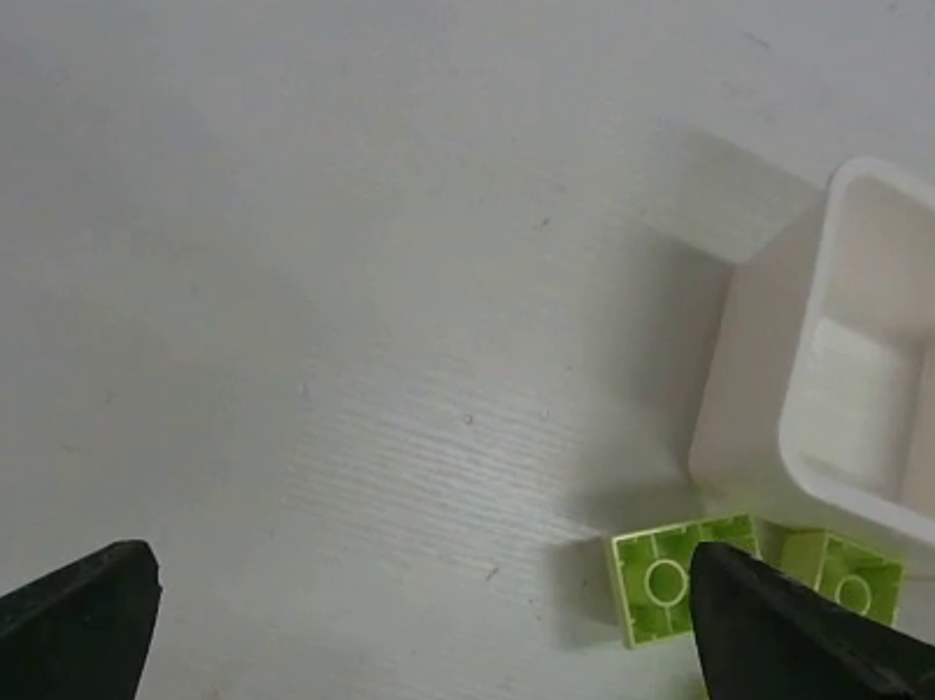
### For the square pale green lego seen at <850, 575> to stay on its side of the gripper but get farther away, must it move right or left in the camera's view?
right

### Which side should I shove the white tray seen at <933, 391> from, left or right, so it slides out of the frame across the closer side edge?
left

